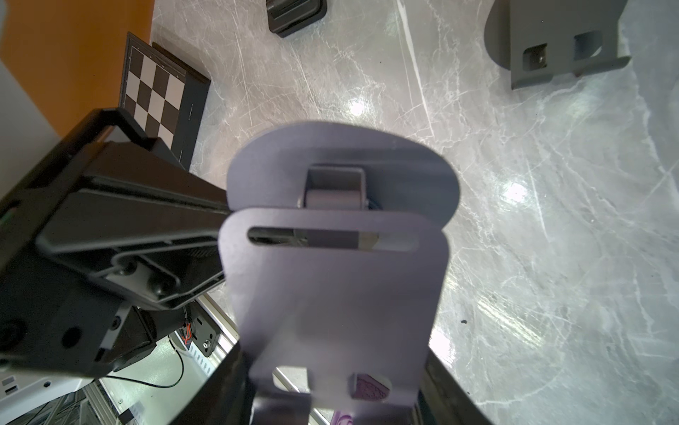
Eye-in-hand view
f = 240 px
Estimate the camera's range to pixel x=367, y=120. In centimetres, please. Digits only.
26.3
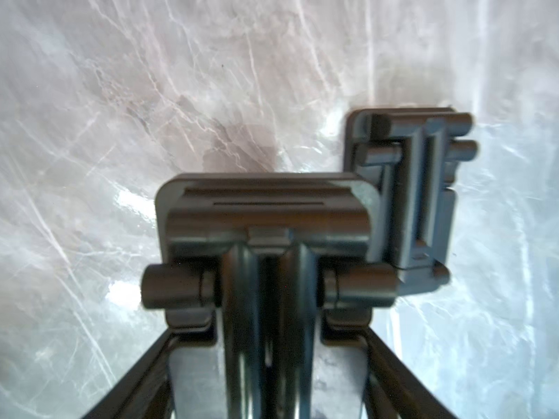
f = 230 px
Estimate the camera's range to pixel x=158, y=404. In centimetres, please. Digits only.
7.3
